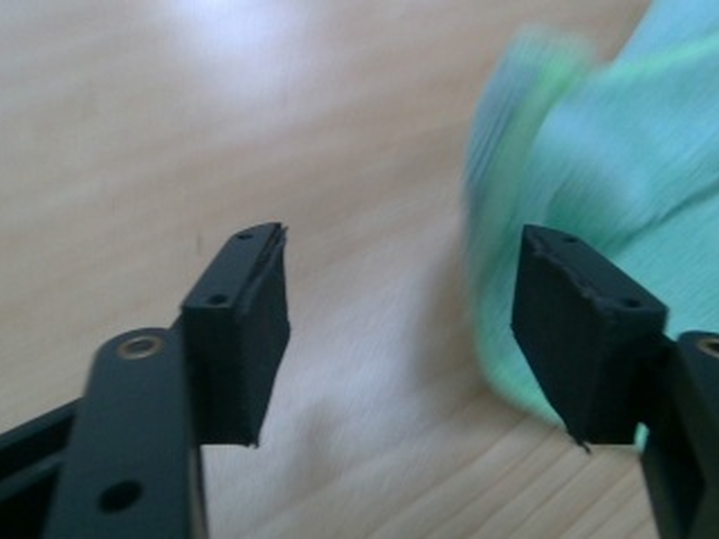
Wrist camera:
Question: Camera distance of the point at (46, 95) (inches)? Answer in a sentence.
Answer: Measured from the camera, the point at (46, 95) is 8.8 inches away.

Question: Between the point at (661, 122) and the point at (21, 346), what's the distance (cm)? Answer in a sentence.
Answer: The vector from the point at (661, 122) to the point at (21, 346) has a length of 25.3 centimetres.

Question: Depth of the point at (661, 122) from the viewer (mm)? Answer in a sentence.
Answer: The range from the camera to the point at (661, 122) is 194 millimetres.

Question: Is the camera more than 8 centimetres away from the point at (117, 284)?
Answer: Yes

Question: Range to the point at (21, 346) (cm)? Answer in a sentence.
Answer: The point at (21, 346) lies at roughly 16.5 centimetres from the camera.

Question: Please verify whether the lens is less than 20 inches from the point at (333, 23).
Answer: Yes

